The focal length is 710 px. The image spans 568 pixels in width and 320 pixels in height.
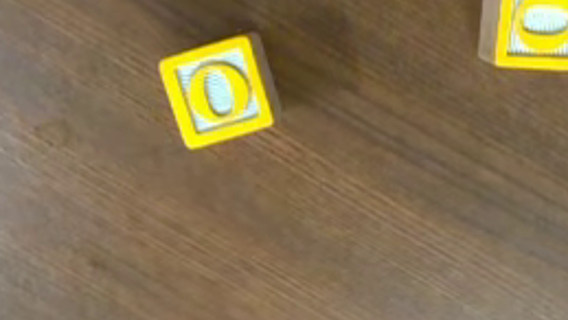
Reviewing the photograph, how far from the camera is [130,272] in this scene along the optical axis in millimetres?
283

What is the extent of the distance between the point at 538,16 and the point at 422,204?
3.24 inches

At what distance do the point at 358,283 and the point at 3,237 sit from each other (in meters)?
0.141

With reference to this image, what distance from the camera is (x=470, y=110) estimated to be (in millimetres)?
258

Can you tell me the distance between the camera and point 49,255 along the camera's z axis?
28.5 cm

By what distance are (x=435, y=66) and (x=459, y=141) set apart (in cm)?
2.9

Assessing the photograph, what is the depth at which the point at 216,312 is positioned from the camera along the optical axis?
11.19 inches

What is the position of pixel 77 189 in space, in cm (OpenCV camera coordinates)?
(-7.9, 1.2, 27.8)

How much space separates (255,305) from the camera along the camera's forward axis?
11.10 inches

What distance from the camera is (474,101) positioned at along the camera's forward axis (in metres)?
0.257

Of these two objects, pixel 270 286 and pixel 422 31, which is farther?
pixel 270 286

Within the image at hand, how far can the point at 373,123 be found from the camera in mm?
262

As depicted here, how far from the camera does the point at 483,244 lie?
0.880 feet

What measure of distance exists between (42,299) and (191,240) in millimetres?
67

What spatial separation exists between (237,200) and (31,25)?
0.098 meters

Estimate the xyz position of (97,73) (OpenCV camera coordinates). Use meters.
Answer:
(-0.068, -0.031, 0.267)

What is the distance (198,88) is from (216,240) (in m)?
0.069

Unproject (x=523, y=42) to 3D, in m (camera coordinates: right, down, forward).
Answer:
(0.075, -0.037, 0.222)

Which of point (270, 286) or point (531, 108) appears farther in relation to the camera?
point (270, 286)

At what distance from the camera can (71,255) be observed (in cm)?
28.4
